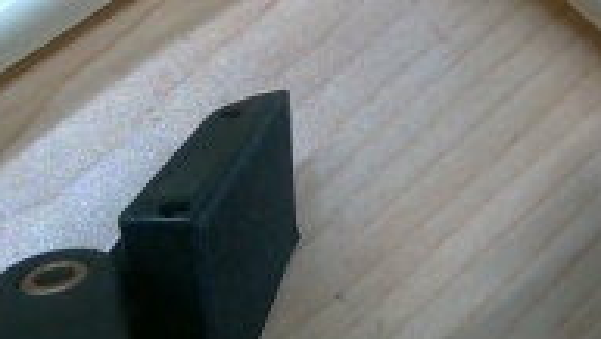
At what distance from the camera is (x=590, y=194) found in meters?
0.11

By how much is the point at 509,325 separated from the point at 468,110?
0.117 ft

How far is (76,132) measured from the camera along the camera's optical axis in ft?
0.38

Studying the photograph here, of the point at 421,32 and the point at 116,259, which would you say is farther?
the point at 421,32

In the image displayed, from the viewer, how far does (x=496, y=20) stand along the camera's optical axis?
116 millimetres

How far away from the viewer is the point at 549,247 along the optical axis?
4.10 inches

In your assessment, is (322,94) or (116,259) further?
(322,94)

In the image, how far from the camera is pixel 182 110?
11.6cm

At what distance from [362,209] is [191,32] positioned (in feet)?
0.14

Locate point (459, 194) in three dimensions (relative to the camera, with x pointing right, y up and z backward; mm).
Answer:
(26, -4, -108)

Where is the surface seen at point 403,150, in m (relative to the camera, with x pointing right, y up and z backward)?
(0.017, 0.003, -0.111)

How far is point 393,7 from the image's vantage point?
4.67 inches

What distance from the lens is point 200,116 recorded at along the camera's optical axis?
115 mm

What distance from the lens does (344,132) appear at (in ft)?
0.37

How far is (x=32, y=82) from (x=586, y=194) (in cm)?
9.3

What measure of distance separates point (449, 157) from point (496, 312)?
26 millimetres

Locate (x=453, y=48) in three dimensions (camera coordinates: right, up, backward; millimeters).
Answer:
(27, 21, -115)

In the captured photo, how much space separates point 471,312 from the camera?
0.10 metres

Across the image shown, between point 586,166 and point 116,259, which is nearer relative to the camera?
point 116,259

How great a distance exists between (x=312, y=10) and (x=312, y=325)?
0.175 feet

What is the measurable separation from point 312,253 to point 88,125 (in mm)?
42
